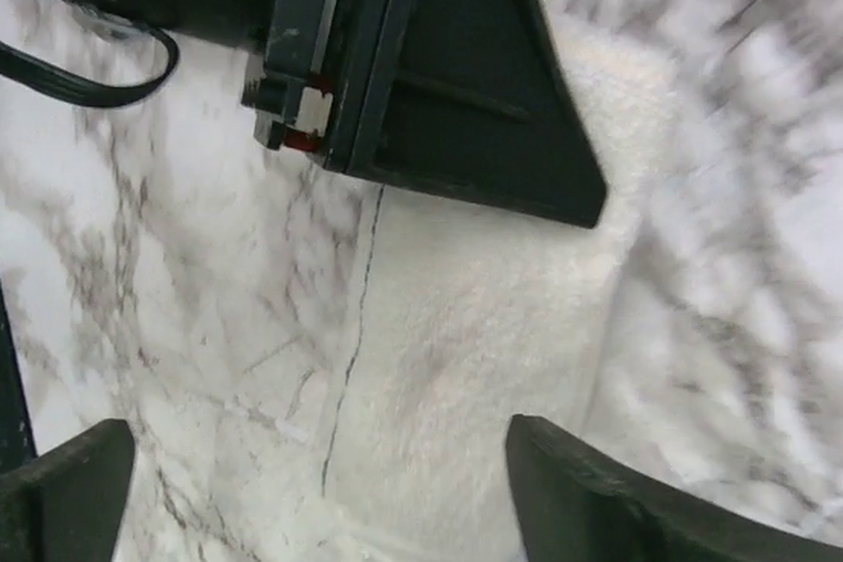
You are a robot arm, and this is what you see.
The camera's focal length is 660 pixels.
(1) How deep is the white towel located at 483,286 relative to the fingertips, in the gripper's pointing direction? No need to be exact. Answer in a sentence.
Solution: The white towel lies ahead of the gripper tips, along the gripper axis, by 62 mm.
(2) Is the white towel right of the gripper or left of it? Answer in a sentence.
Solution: To line up with the white towel, the gripper must shift right.
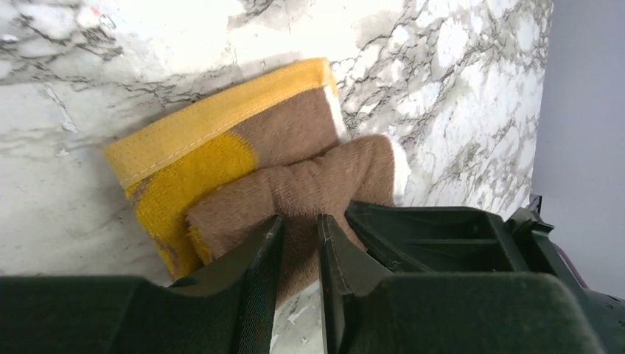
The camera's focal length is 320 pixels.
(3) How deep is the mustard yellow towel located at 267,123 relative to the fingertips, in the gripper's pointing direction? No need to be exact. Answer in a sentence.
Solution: The mustard yellow towel located at 267,123 lies ahead of the gripper tips, along the gripper axis, by 43 mm.
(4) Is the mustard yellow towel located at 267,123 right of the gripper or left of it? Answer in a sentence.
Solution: To line up with the mustard yellow towel located at 267,123, the gripper must shift left.
